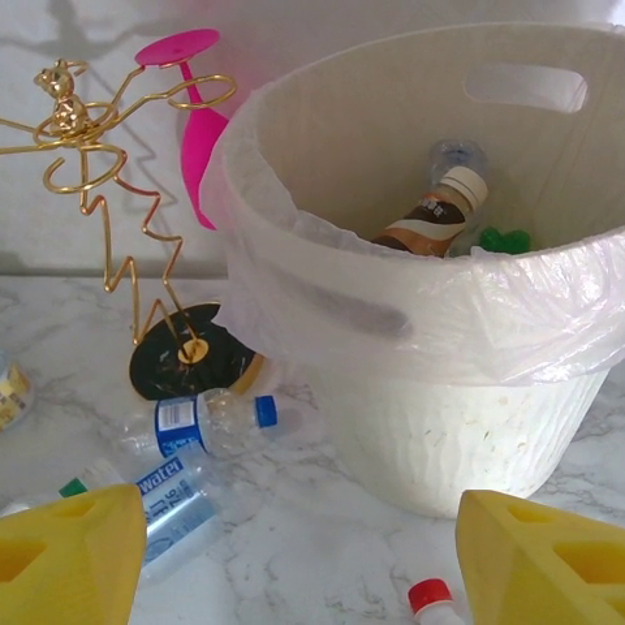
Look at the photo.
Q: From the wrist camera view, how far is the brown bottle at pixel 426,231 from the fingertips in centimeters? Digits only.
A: 28
